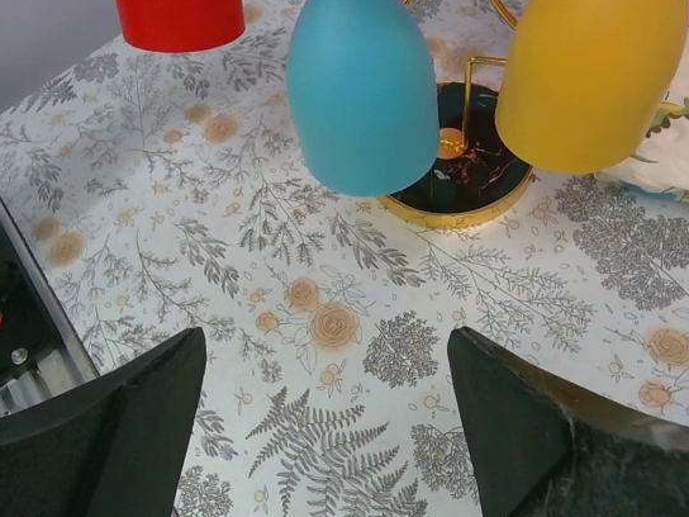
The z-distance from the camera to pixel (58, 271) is 48cm.
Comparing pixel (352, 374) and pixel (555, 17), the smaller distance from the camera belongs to pixel (555, 17).
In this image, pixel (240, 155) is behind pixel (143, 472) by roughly 41cm.
